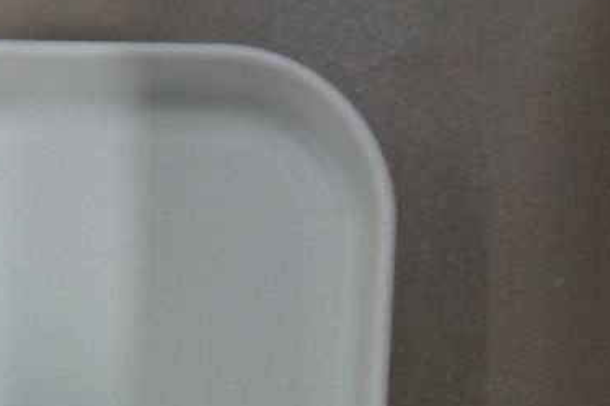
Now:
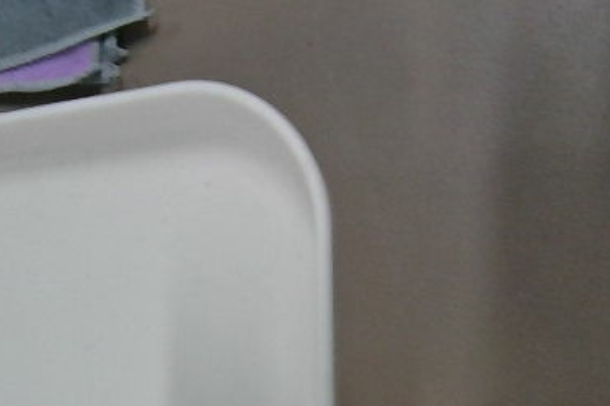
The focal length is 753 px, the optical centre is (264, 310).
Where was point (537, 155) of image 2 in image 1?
out of view
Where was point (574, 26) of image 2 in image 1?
out of view
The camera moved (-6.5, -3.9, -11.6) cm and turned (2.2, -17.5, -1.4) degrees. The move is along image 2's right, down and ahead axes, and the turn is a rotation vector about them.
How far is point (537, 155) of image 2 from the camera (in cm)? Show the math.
Same point in image 1: out of view, so can't triangulate
Estimated depth ≈ 27.4 cm
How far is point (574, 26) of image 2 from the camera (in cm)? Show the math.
Same point in image 1: out of view, so can't triangulate
Estimated depth ≈ 27.4 cm
